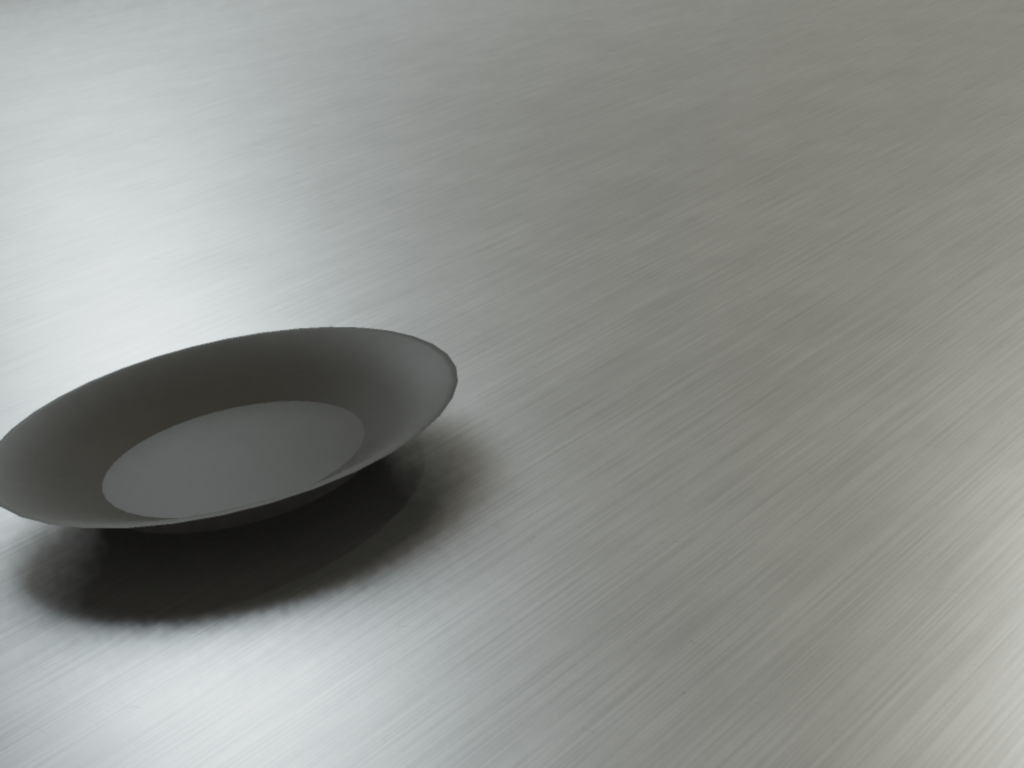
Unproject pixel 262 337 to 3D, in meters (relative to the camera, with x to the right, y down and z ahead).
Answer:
(-0.097, -0.018, 0.575)

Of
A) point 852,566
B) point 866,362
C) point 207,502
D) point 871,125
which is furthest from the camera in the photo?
point 871,125

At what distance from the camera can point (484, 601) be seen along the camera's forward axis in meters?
0.400

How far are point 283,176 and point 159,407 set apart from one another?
0.395 metres

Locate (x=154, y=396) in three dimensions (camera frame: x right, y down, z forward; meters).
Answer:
(-0.134, 0.005, 0.553)

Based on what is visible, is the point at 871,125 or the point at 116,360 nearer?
the point at 116,360

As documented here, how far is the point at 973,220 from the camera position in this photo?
637 mm

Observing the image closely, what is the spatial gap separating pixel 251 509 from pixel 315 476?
1.44 inches

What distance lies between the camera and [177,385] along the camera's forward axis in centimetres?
55.9

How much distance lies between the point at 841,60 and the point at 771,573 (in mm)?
674

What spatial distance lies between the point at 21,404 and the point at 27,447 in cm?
9.8

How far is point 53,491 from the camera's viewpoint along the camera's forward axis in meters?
0.484

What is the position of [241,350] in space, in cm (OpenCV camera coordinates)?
(-10.5, -1.3, 57.1)

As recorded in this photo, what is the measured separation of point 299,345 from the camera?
568 millimetres

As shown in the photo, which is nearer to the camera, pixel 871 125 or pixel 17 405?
pixel 17 405

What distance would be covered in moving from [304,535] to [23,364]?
0.255 meters

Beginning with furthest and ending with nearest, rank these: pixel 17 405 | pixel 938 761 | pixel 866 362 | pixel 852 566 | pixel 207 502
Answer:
1. pixel 17 405
2. pixel 866 362
3. pixel 207 502
4. pixel 852 566
5. pixel 938 761

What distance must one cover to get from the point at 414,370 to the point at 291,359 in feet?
0.204

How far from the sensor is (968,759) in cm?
30.9

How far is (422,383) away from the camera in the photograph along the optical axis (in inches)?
20.24

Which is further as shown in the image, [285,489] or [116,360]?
[116,360]

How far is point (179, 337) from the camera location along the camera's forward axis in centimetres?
65.2

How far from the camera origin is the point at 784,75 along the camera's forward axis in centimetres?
97.3
